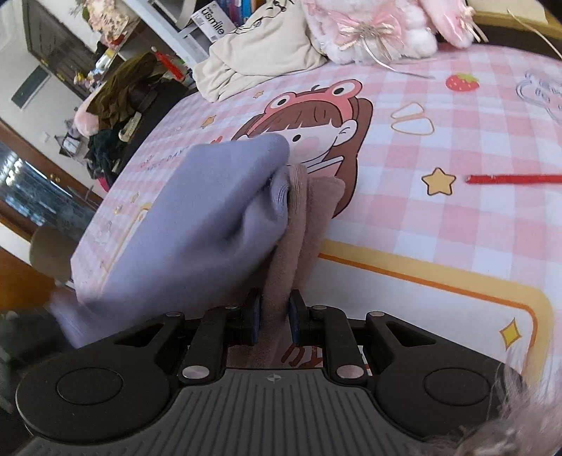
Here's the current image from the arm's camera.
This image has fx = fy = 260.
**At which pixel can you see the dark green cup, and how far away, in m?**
I can't see the dark green cup here.

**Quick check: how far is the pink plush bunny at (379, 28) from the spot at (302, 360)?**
0.33 m or so.

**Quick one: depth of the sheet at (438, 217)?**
0.14 m.

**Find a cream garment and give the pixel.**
(253, 46)

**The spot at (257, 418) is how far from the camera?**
About 0.04 m.

